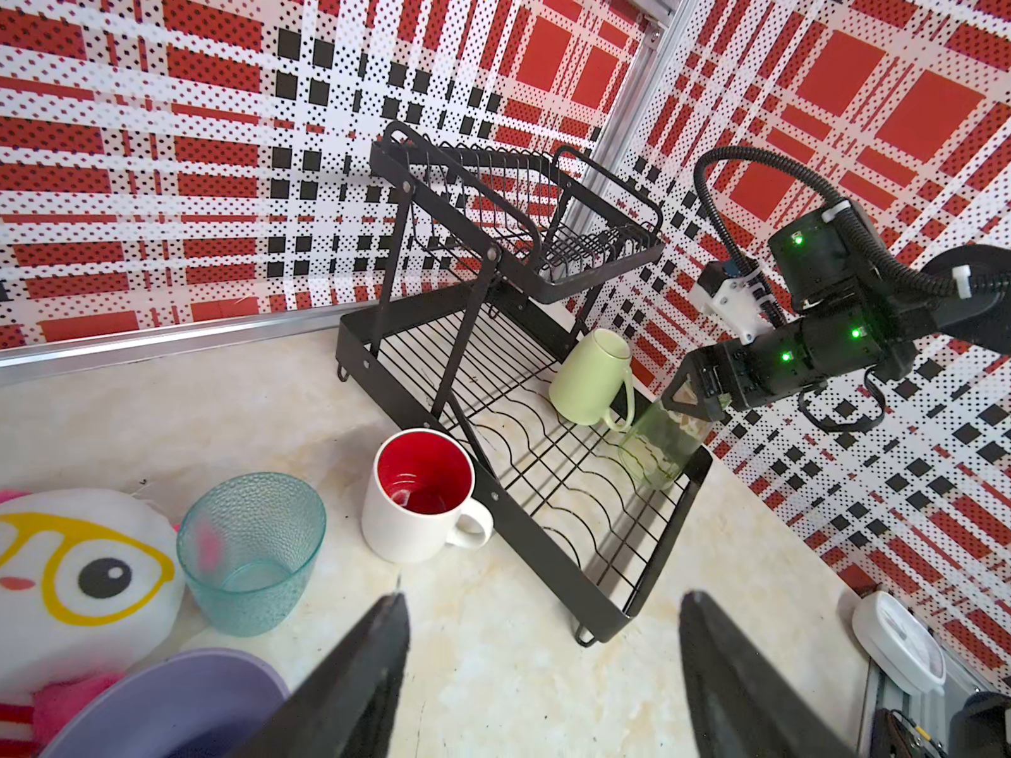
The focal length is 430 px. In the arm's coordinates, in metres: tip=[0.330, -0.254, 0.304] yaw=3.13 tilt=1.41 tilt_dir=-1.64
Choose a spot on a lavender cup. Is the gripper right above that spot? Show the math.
Lavender cup: pixel (179, 702)
Where the gripper would land: below the image
Error right in the image ≈ -0.109 m
Error up in the image ≈ 0.029 m
Image right, in the arm's axes = (cos(yaw), sin(yaw)) = (cos(3.13), sin(3.13)) = (-1.000, 0.012)
Image up, in the arm's axes = (-sin(yaw), cos(yaw)) = (-0.012, -1.000)
Move = error right × image right + error up × image up = -0.109 × (-1.000, 0.012) + 0.029 × (-0.012, -1.000) = (0.109, -0.030) m
Goal = tip + move = (0.330, -0.254) + (0.109, -0.030) = (0.439, -0.284) m
Distance to move = √(0.109² + (-0.030)²) = 0.113 m
Lined up (within 0.02 m)? 0.113 ≥ 0.02, so no
